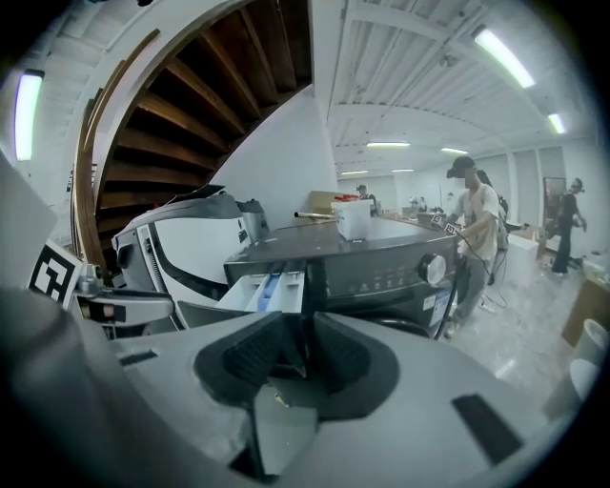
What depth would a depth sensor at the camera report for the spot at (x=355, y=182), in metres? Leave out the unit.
4.74
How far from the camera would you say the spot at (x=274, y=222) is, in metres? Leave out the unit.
1.68
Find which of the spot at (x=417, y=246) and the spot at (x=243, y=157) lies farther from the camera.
spot at (x=243, y=157)
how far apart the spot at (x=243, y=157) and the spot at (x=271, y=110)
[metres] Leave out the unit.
0.64
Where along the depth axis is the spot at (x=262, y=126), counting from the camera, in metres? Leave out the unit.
1.34
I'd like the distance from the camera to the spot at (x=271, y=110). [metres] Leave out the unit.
1.26
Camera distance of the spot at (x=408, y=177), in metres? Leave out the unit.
4.40
